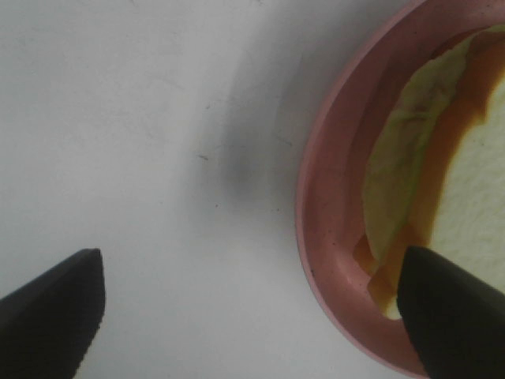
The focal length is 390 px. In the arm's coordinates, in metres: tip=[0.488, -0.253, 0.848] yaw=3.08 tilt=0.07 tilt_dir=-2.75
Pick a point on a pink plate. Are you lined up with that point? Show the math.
Pink plate: at (357, 106)
Going straight down, the gripper lands at: (237, 172)
Offset right in the image ~ 0.061 m
Offset up in the image ~ 0.036 m
Image right, in the arm's axes = (cos(yaw), sin(yaw)) = (cos(3.08), sin(3.08)) = (-0.998, 0.062)
Image up, in the arm's axes = (-sin(yaw), cos(yaw)) = (-0.062, -0.998)
Move = offset right * image right + offset up * image up = 0.061 * (-0.998, 0.062) + 0.036 * (-0.062, -0.998) = (-0.063, -0.032) m
Target = tip + move = (0.488, -0.253) + (-0.063, -0.032) = (0.425, -0.285) m
Distance to move = sqrt((-0.063)**2 + (-0.032)**2) = 0.071 m
Lined up (within 0.02 m)? 0.071 >= 0.02, so no
